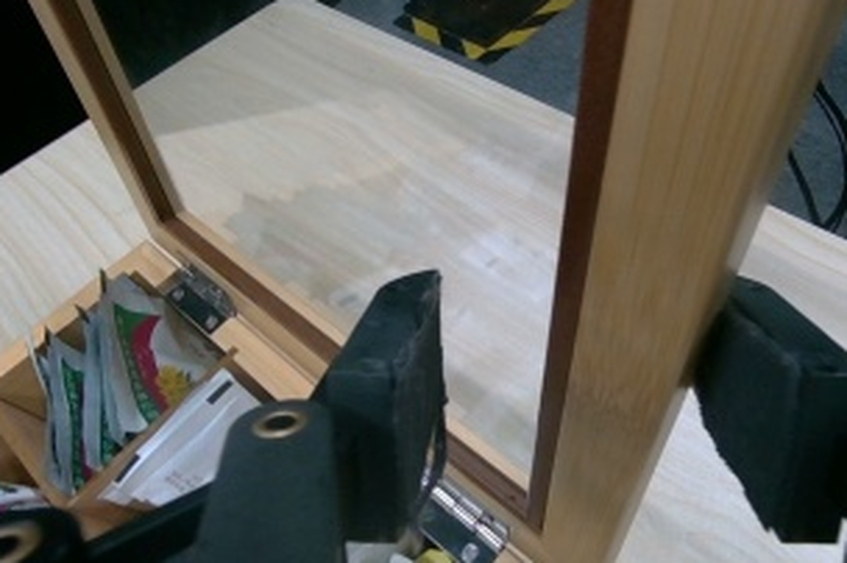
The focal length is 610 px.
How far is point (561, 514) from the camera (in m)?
0.14
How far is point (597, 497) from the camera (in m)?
0.12
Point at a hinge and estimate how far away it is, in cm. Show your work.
Location: (469, 533)
Opposite edges: (443, 549), (478, 505)
Span in the image = √((478 − 443)² + (549 − 505)²) = 56 px
True span ≈ 1.6 cm
Distance from the camera = focal length × true span ÷ span in the image = 610 × 1.6 ÷ 56 = 17.4 cm
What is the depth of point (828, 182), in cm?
113.5
